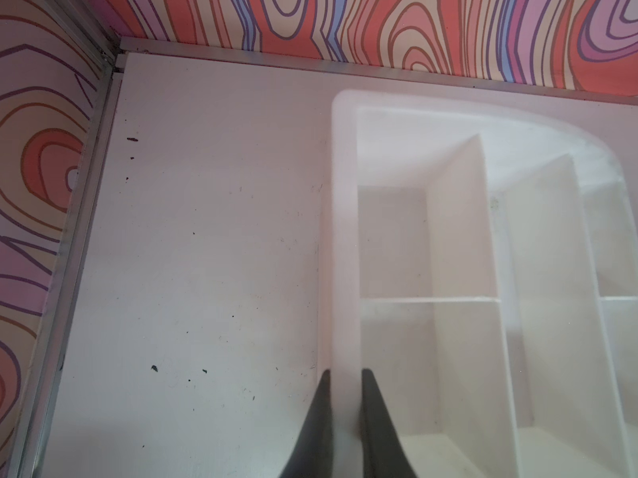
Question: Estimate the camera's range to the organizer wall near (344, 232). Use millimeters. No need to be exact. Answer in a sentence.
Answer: I'd say 105 millimetres.

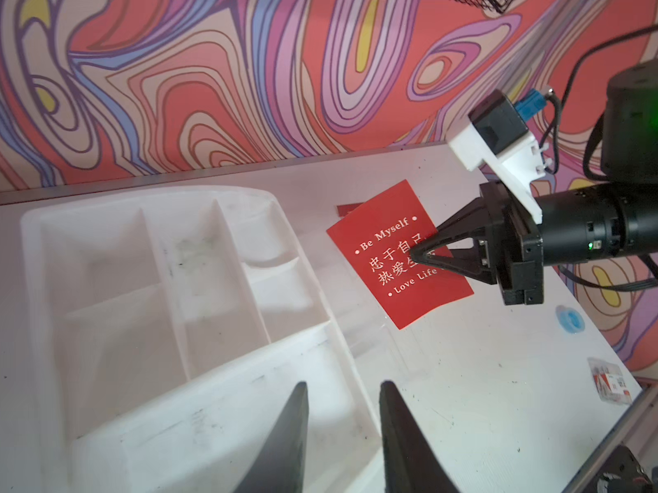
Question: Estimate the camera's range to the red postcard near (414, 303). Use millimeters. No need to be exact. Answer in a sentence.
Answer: I'd say 306 millimetres.

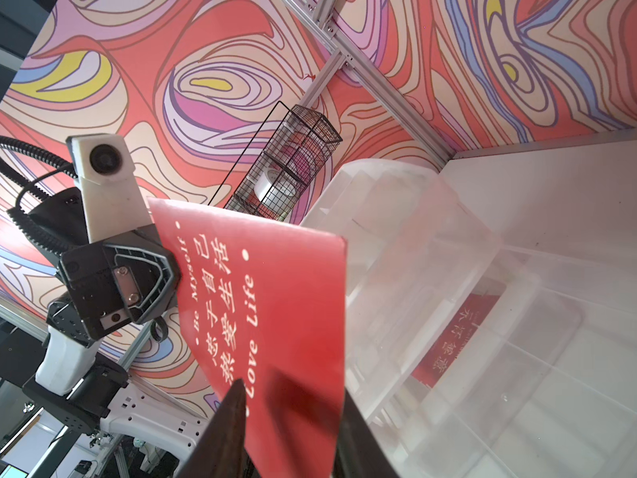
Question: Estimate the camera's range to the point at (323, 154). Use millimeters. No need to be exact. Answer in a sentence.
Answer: I'd say 717 millimetres.

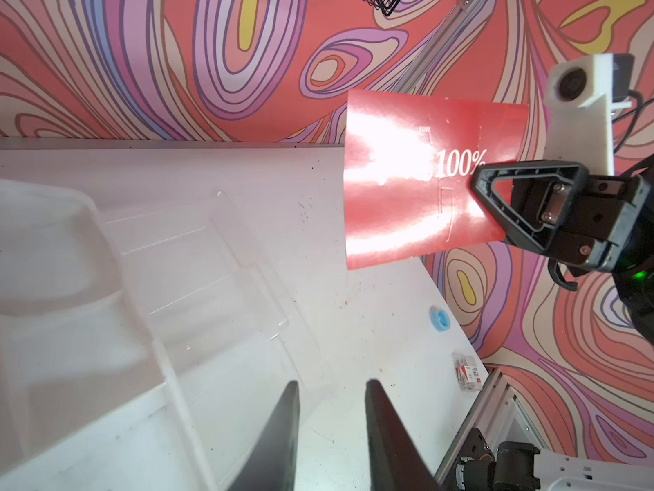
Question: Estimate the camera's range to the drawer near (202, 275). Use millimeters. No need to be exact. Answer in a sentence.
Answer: I'd say 434 millimetres.

